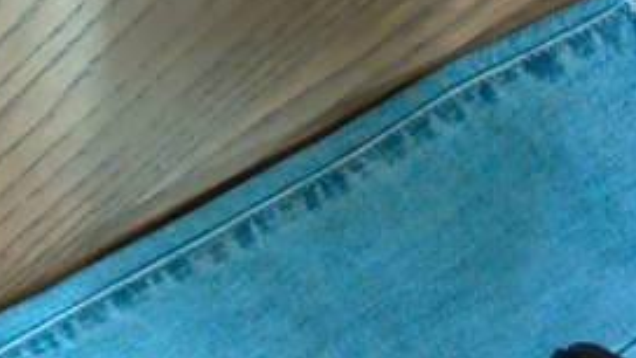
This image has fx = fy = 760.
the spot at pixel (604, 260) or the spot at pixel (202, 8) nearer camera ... the spot at pixel (202, 8)
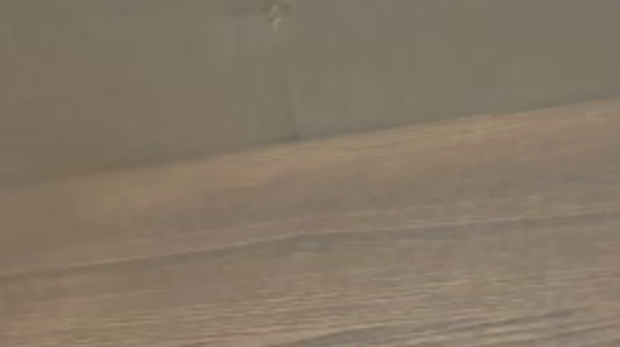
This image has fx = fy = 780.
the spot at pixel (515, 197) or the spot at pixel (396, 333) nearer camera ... the spot at pixel (396, 333)
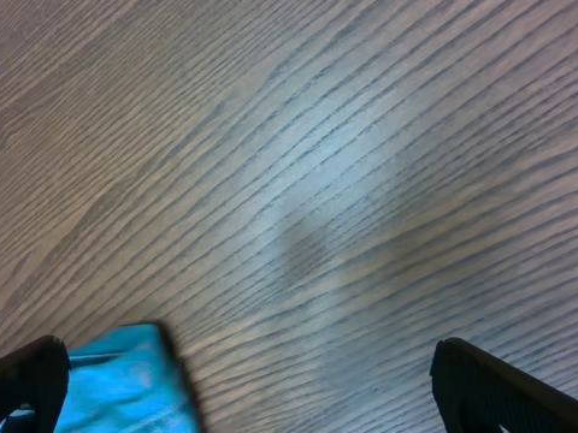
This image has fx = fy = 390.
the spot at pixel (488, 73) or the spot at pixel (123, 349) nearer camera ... the spot at pixel (488, 73)
